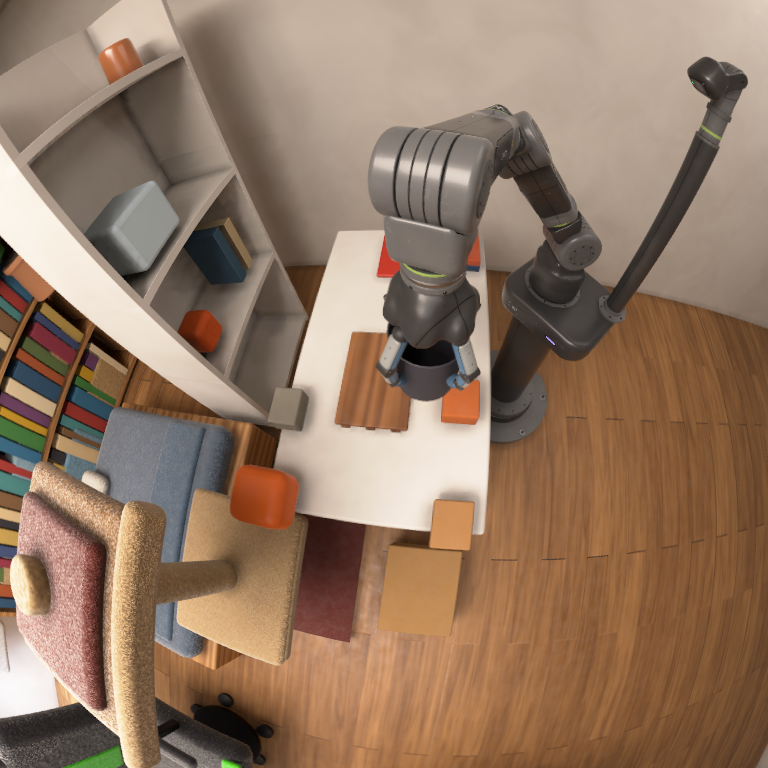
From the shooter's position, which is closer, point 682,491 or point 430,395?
point 430,395

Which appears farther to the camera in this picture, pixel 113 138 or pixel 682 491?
pixel 682 491

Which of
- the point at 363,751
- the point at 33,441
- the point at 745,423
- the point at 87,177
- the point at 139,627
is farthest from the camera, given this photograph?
the point at 745,423

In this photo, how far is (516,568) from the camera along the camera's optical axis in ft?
3.983

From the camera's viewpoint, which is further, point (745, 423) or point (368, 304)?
point (745, 423)

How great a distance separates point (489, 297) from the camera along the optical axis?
1.811m

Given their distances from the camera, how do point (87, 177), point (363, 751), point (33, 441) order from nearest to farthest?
point (87, 177)
point (363, 751)
point (33, 441)

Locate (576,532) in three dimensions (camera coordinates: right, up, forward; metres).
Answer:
(0.888, -0.685, 1.235)

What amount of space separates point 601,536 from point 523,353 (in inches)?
39.84

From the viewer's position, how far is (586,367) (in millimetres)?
1563

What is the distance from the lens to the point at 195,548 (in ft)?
2.724

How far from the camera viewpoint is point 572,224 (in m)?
0.548

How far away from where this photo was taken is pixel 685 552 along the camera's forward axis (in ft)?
3.466

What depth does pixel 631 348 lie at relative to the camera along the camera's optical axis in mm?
1575

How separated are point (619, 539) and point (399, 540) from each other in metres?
1.077

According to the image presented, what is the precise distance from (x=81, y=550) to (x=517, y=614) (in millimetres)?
1530

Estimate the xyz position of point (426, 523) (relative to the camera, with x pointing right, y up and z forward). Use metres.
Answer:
(0.099, -0.326, 0.719)

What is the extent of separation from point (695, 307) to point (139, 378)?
4093 mm

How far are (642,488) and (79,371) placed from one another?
3281mm

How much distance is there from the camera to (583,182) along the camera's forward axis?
1.186 meters

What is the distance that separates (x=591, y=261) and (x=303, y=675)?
190.9 cm

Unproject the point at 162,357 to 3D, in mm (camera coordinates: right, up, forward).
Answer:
(-779, 93, 977)

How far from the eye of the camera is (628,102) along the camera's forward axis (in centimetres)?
73.1
